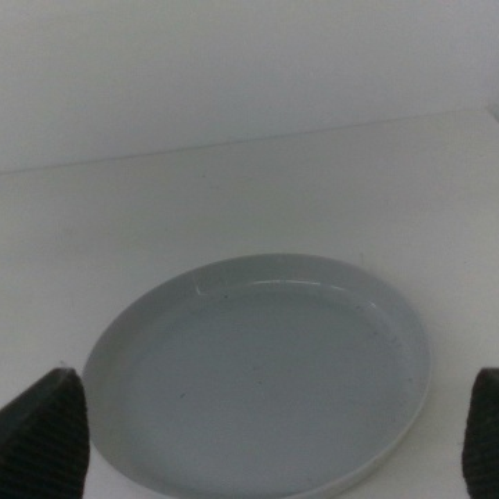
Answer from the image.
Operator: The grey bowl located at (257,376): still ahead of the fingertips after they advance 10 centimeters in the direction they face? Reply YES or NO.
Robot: YES
